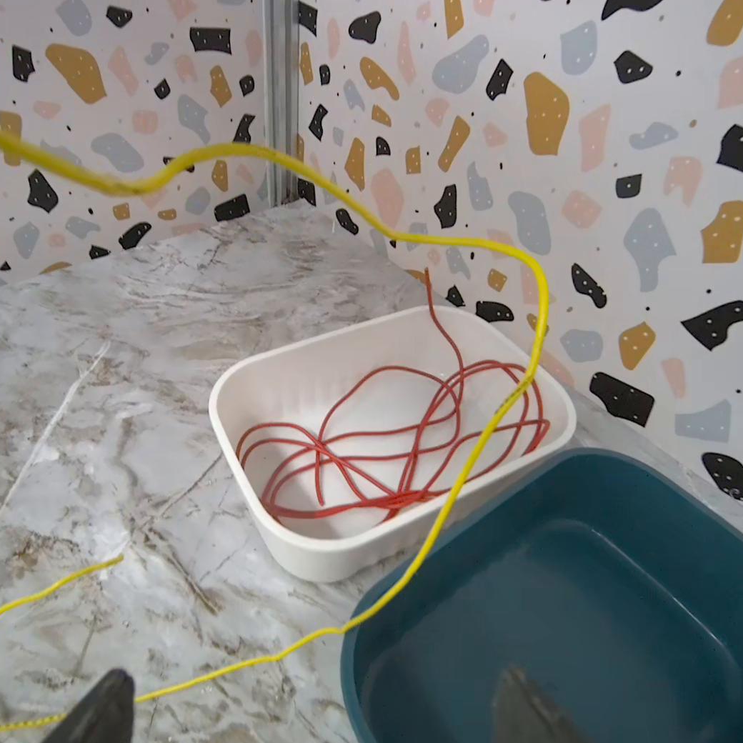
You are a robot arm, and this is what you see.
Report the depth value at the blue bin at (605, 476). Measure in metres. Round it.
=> 0.32 meters
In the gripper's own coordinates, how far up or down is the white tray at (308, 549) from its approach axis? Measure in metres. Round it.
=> down by 0.09 meters
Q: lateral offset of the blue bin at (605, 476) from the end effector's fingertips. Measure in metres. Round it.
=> right by 0.20 meters
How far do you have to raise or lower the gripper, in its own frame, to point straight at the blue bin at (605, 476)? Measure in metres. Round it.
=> down by 0.09 meters
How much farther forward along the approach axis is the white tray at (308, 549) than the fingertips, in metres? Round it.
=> 0.14 meters
